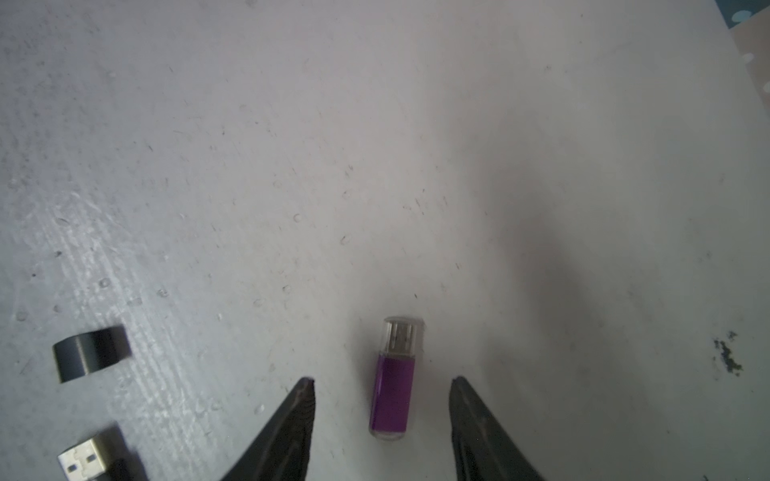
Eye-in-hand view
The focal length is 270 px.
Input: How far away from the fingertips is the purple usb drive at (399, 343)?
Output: 3.9cm
